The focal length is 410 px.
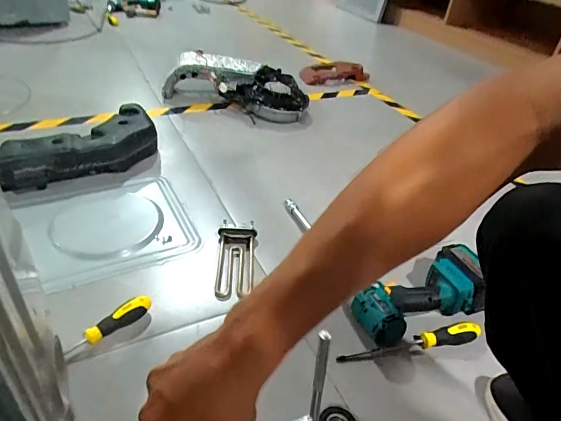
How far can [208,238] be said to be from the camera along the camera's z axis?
806 millimetres

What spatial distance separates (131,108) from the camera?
1.06 metres

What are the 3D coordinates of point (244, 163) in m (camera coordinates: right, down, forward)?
(-0.095, -0.123, 1.078)

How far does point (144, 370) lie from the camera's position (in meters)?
0.60

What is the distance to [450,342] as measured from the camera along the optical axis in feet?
2.14

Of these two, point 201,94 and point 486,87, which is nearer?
point 486,87

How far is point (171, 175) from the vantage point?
972 millimetres

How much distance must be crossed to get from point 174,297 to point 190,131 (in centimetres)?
60.4

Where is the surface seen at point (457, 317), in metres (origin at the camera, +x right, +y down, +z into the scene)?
(0.308, 0.186, 0.708)

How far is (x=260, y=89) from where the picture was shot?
124.3 cm

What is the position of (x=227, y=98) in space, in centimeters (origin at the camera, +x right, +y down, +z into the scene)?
(-16.5, -34.9, 127.1)

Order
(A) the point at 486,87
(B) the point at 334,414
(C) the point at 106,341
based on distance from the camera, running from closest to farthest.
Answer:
(A) the point at 486,87 → (B) the point at 334,414 → (C) the point at 106,341

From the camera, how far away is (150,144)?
3.341 ft

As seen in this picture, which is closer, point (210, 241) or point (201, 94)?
point (210, 241)

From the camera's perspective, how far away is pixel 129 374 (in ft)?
1.89

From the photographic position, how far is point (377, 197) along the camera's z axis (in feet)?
0.74

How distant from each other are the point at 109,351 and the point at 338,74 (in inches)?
48.33

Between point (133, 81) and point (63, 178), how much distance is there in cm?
64.5

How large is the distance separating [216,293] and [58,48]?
110.1cm

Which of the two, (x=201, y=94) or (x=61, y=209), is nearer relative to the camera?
(x=61, y=209)

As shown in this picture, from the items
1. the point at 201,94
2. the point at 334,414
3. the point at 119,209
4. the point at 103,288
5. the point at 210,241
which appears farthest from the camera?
the point at 201,94

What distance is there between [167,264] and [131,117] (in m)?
0.47

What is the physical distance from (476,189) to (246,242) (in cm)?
60.0
